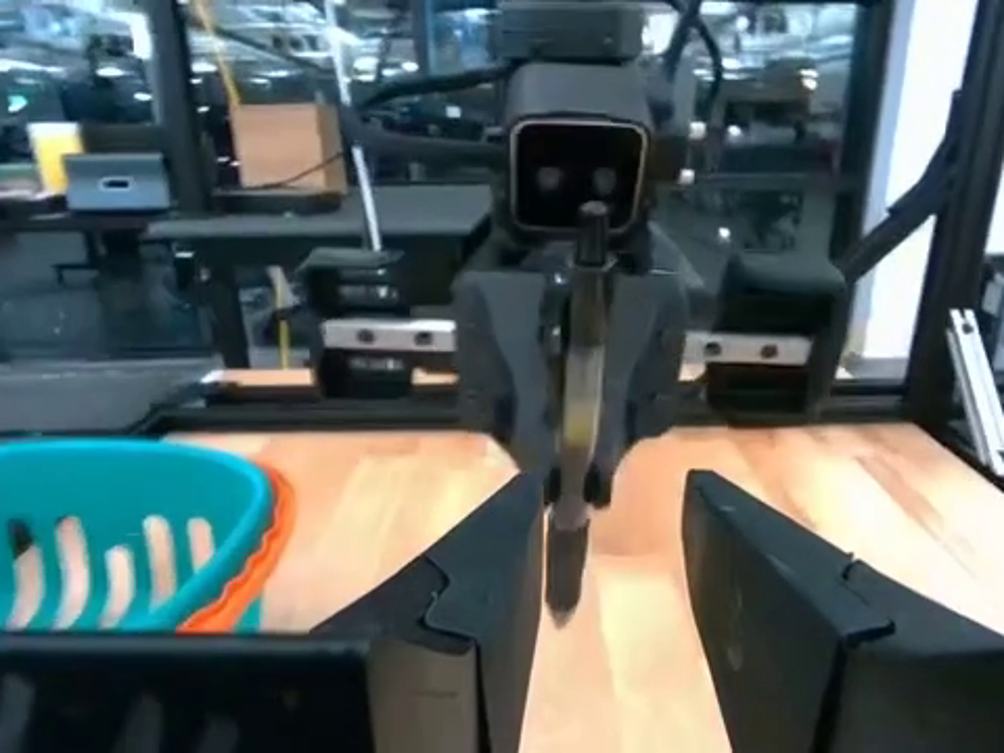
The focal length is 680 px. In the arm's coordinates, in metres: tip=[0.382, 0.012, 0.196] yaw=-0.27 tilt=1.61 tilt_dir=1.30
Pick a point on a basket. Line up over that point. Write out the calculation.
Basket: at (57, 530)
Spot straight below the gripper: below the picture
Error right in the picture ≈ -0.293 m
Error up in the picture ≈ 0.240 m
Picture right, in the arm's axes = (cos(yaw), sin(yaw)) = (cos(-0.27), sin(-0.27)) = (0.964, -0.267)
Picture up, in the arm's axes = (-sin(yaw), cos(yaw)) = (0.267, 0.964)
Move = error right · picture right + error up · picture up = -0.293 · (0.964, -0.267) + 0.240 · (0.267, 0.964) = (-0.218, 0.310) m
Goal = tip + move = (0.382, 0.012) + (-0.218, 0.310) = (0.164, 0.322) m
Distance to move = √((-0.218)² + 0.310²) = 0.379 m
Lined up before the move (within 0.02 m)? 0.379 ≥ 0.02, so no
